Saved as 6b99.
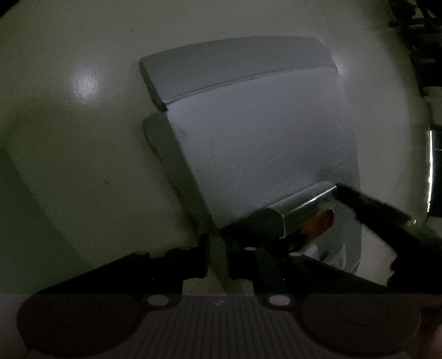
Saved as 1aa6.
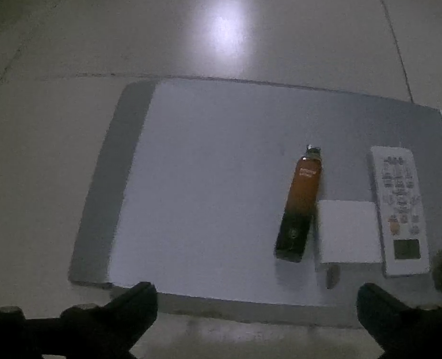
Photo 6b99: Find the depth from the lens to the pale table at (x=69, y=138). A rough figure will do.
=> 110 millimeters from the camera.
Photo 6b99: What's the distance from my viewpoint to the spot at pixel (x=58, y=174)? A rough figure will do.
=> Estimated at 111 millimeters.
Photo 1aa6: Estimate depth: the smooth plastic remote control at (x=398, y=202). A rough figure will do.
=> Around 316 millimeters.
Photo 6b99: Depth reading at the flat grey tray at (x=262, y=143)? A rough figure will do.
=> I'd estimate 157 millimeters.
